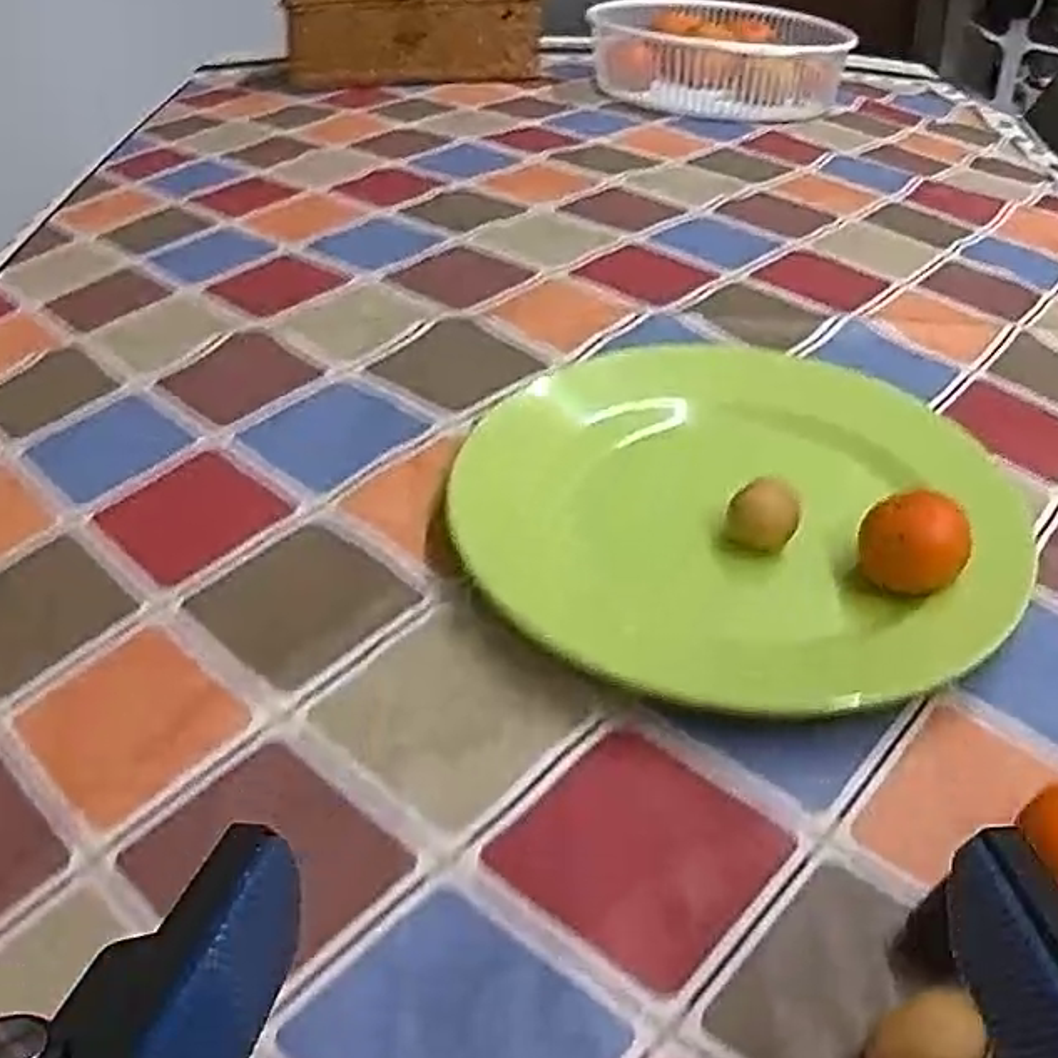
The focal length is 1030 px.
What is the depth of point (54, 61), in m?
1.475
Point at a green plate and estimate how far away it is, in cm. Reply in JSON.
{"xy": [594, 493], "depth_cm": 39.8}
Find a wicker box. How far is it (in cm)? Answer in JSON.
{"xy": [351, 32], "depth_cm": 88.1}
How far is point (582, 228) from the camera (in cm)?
63.0
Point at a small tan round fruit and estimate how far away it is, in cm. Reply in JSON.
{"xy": [928, 1043], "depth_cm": 21.5}
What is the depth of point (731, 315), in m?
0.539
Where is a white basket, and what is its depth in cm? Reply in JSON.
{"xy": [714, 77], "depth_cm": 82.3}
